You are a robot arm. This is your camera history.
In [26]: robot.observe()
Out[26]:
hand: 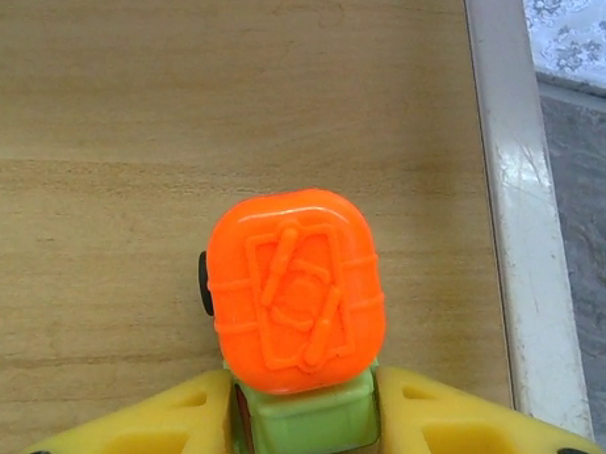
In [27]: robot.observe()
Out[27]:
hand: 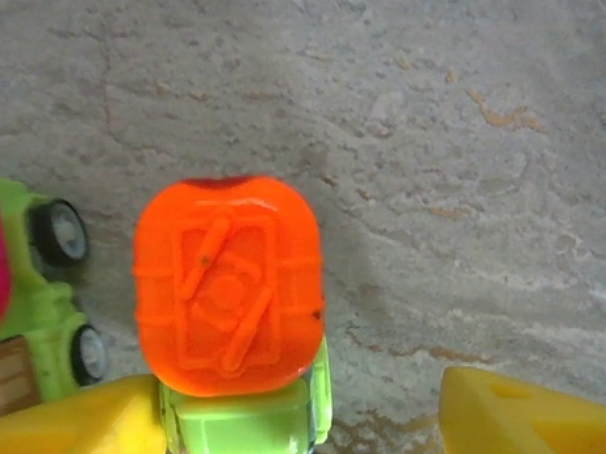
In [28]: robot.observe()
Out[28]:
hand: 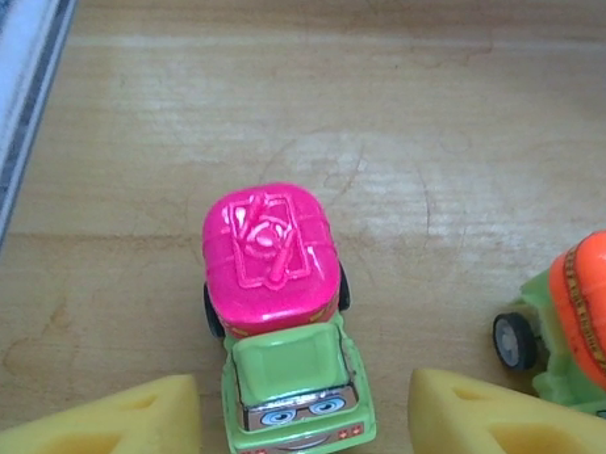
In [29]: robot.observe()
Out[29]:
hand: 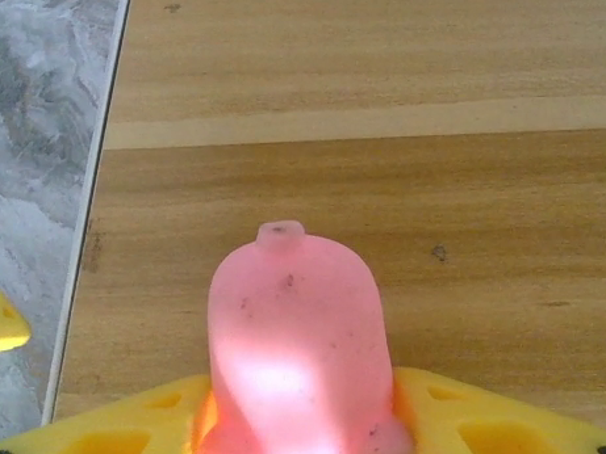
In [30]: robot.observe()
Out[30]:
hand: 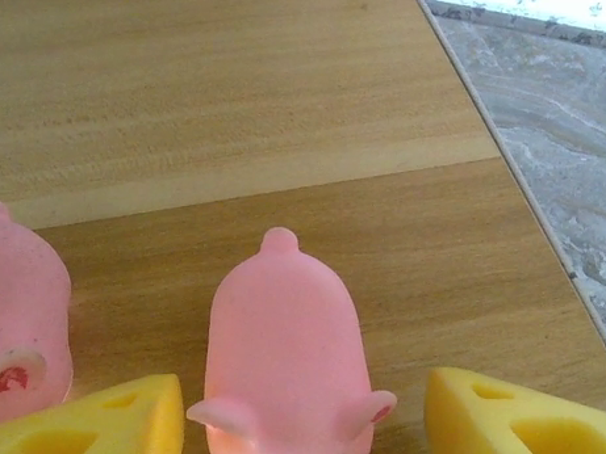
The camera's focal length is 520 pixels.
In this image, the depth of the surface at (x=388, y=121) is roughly 5.8 in.
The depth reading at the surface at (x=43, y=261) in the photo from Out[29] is 11.8 in.
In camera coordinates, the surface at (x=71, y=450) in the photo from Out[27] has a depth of 2.6 in.
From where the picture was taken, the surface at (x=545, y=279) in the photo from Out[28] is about 4.4 in away.
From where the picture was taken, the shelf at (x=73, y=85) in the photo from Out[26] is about 4.9 in away.
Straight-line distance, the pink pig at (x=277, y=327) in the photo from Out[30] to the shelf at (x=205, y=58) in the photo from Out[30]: 4.0 in.
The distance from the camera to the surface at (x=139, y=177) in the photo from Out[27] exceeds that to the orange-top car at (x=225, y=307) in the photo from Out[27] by 1.4 in.
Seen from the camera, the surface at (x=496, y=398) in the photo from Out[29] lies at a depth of 3.1 in.
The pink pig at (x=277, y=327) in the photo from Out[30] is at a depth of 3.4 in.
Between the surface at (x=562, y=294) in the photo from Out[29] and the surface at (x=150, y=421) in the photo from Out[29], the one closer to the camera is the surface at (x=150, y=421) in the photo from Out[29].
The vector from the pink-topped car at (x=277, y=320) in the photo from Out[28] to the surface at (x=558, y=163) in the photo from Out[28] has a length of 4.2 in.
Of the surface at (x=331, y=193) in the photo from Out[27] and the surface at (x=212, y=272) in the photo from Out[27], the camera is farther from the surface at (x=331, y=193) in the photo from Out[27].
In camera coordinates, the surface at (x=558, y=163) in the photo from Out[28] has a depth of 5.8 in.
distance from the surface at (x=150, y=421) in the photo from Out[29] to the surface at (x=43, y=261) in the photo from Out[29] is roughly 10.3 in
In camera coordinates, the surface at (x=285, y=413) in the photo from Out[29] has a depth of 3.1 in.
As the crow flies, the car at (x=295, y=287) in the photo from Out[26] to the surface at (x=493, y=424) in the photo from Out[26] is 1.3 in.
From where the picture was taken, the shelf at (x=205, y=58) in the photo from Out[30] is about 6.2 in away.
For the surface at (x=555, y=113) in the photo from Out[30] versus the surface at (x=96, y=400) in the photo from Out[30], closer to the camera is the surface at (x=96, y=400) in the photo from Out[30].
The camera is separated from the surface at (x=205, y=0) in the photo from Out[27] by 3.8 in.
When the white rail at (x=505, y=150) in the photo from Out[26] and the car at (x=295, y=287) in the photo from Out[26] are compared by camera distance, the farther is the white rail.
